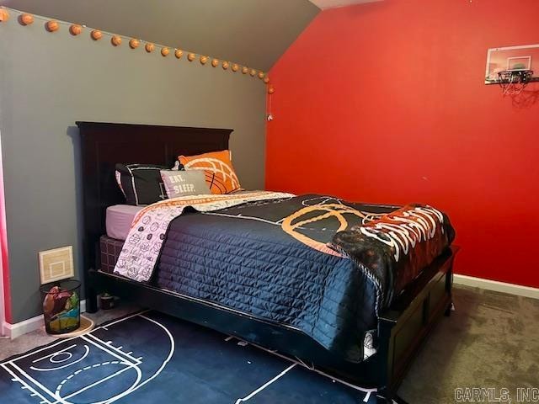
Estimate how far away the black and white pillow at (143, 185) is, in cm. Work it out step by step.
Edge pixels: (117, 184), (163, 184)
Actual size ≈ 30.3 cm
Size in pixels = 163 - 117 = 46 px
Focal length ≈ 420 px
Depth = focal length * actual size / size in pixels = 420 * 30.3 / 46 = 276.7 cm
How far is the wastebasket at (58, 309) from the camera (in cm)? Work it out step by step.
Edge pixels: (60, 281), (60, 334)
Actual size ≈ 31.2 cm
Size in pixels = 334 - 281 = 53 px
Depth = focal length * actual size / size in pixels = 420 * 31.2 / 53 = 247.2 cm
